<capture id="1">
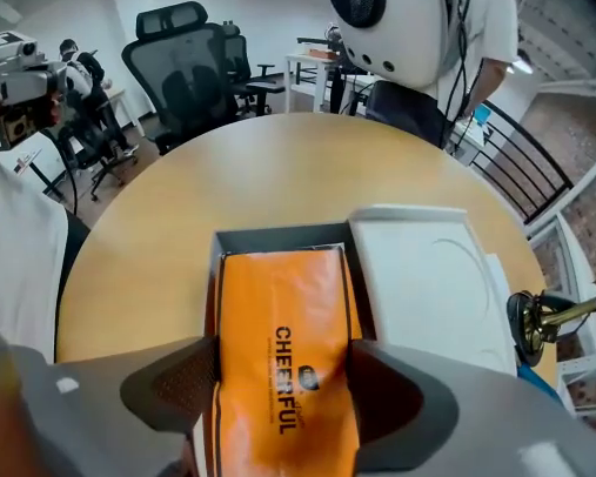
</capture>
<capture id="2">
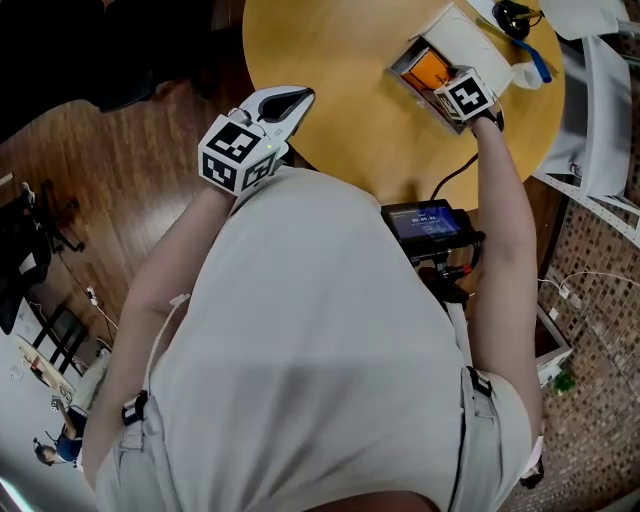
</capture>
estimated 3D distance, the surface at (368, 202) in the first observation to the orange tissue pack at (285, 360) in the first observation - 28.0cm
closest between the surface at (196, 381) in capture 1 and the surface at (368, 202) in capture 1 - the surface at (196, 381) in capture 1
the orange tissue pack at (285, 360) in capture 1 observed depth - 10.6cm
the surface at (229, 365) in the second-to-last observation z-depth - 10.1cm
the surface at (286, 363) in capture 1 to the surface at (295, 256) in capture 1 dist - 7.8cm
